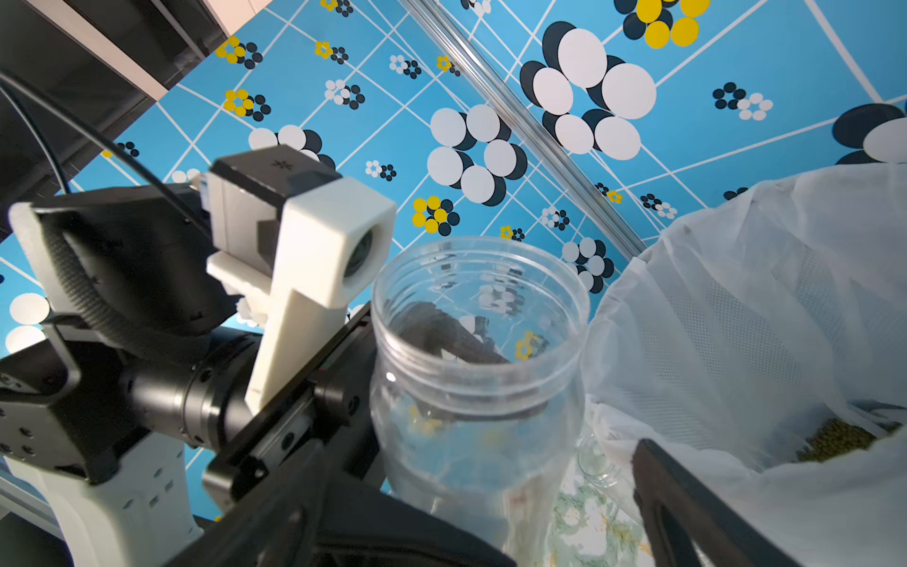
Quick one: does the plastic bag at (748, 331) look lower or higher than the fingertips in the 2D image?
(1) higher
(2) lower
1
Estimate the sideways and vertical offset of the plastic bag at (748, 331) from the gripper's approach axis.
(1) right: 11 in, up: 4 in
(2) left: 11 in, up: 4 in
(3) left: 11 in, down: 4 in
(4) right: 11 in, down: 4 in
4
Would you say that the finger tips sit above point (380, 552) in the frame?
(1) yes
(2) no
1
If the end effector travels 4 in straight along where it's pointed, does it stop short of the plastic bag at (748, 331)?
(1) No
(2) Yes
2
